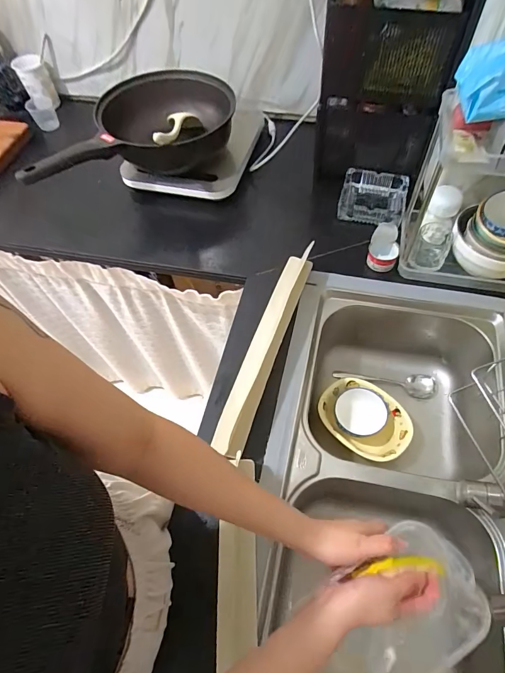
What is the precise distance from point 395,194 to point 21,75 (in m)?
1.036

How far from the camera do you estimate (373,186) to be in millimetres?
898

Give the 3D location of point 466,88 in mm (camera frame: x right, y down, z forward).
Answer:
(313, -347, 553)

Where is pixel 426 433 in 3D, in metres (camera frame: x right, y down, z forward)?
(0.406, 0.231, 0.769)

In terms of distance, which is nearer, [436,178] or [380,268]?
[436,178]

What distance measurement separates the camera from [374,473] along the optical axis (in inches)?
21.81

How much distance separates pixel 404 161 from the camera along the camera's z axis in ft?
2.895

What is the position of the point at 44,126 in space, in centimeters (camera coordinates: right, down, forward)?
(-56.0, -55.4, 113.0)

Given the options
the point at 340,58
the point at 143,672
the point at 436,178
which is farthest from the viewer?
the point at 340,58

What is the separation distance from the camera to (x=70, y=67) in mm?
1149

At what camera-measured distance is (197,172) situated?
36.76 inches

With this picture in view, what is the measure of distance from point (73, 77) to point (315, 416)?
3.813 feet

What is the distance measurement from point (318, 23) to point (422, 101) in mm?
305

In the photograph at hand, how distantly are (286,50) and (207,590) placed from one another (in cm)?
118.4

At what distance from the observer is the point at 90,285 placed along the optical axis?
39.36 inches

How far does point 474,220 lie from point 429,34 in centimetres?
32.0

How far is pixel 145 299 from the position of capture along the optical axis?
1.005m

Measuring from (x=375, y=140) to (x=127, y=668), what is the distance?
102.5cm

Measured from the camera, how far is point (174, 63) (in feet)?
3.388

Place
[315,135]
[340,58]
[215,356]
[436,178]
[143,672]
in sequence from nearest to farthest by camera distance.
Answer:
1. [143,672]
2. [436,178]
3. [340,58]
4. [315,135]
5. [215,356]

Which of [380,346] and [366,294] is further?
[380,346]

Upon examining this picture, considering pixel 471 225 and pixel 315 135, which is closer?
pixel 471 225

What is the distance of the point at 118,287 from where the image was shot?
3.220 ft
